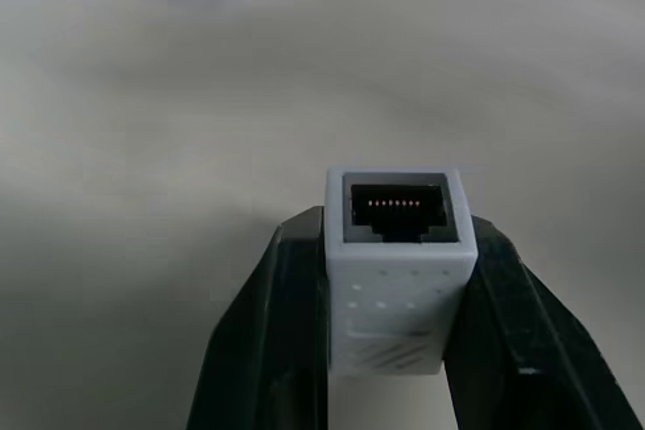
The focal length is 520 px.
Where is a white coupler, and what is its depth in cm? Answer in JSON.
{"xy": [391, 261], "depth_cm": 6.9}
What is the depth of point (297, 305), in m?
0.07
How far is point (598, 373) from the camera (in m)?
0.06
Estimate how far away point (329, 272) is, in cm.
7.1
